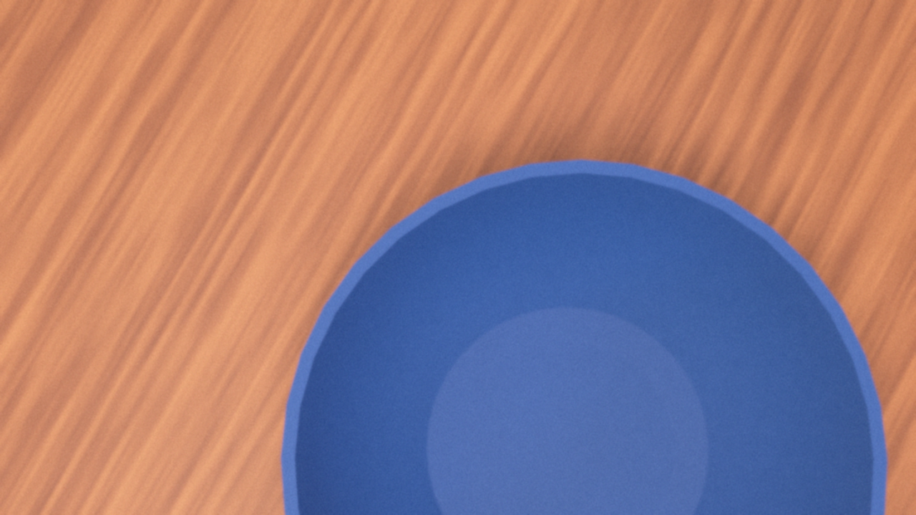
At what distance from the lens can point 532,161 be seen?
0.291 m

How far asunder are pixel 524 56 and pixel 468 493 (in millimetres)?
113

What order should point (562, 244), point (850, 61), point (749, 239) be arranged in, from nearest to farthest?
point (749, 239), point (562, 244), point (850, 61)

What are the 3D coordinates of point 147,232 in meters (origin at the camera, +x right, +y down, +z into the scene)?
(-0.080, -0.007, 0.288)

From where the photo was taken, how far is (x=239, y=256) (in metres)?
0.288

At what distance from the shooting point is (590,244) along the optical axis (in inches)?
10.67

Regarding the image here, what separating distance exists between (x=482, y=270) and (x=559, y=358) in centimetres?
3.1

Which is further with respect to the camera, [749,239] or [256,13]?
[256,13]

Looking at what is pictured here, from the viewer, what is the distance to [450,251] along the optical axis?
26.3cm

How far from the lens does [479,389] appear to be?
28.1 cm

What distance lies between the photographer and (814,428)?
259mm

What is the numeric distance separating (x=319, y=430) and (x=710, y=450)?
9.8cm

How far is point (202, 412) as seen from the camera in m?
0.284

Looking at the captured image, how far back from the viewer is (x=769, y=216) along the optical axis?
0.289 metres

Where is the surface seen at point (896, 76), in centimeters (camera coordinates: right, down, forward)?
(11.4, -4.7, 29.3)

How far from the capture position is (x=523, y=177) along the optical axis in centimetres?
24.9

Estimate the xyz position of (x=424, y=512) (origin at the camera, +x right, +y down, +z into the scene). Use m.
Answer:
(-0.008, 0.062, 0.274)

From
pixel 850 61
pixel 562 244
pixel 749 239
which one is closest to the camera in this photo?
pixel 749 239

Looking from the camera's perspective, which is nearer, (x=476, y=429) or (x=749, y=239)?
(x=749, y=239)

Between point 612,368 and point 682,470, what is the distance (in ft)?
0.099

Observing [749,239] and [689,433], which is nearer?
[749,239]

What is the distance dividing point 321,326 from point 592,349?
7.3 centimetres
